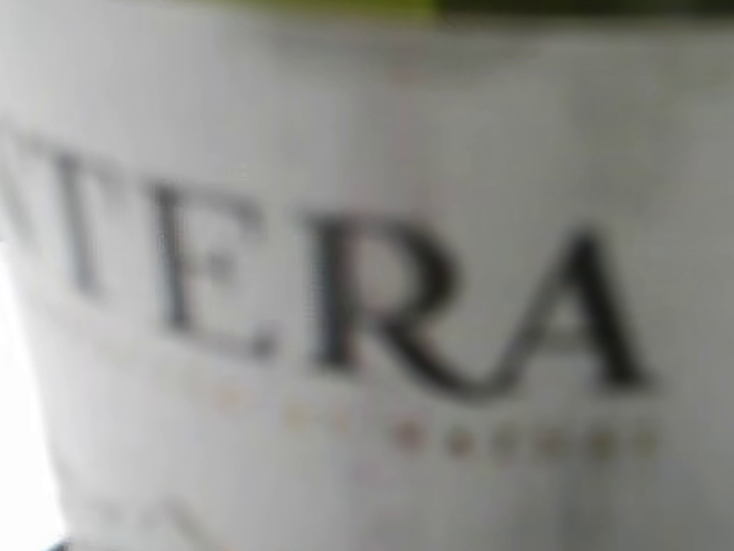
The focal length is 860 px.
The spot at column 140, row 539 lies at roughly 6 centimetres from the camera.
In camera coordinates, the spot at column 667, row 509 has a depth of 6 centimetres.
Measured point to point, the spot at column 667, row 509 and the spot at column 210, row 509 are 3 centimetres apart.
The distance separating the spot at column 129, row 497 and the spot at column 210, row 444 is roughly 1 centimetre.
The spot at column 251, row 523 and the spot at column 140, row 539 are 1 centimetre apart.
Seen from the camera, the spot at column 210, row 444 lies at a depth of 6 centimetres.
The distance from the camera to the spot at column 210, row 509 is 6 centimetres.
